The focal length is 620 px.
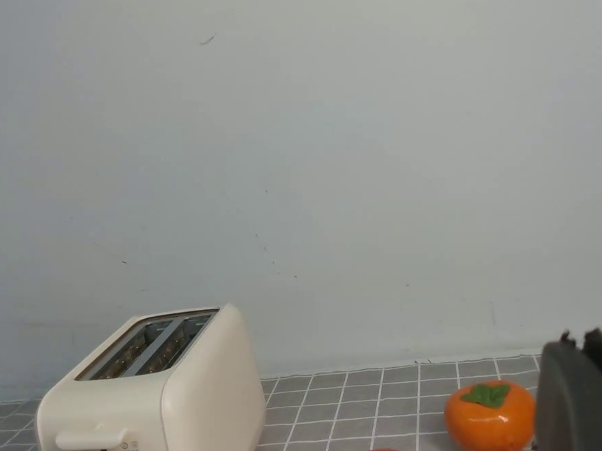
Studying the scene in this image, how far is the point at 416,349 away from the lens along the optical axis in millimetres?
809

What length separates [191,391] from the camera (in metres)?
0.498

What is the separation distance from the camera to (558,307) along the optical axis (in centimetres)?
75.9

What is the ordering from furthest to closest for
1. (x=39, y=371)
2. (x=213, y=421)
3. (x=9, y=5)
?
1. (x=39, y=371)
2. (x=9, y=5)
3. (x=213, y=421)

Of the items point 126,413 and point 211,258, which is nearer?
point 126,413

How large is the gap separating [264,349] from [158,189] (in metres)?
0.258

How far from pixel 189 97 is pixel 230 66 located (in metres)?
0.066

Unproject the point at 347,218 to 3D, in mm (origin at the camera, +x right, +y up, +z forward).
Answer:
(59, 9, 783)

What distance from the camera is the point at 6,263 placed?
35.51 inches

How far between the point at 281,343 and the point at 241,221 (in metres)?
0.179

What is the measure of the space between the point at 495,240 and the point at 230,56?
1.296 feet

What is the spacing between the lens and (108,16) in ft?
2.567

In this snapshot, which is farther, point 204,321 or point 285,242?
point 285,242

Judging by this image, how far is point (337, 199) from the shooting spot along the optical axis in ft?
2.558

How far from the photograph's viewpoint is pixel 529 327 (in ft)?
2.535

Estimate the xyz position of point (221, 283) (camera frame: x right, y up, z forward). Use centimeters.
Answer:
(-10.7, -7.9, 84.2)

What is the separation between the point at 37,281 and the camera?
2.950 ft
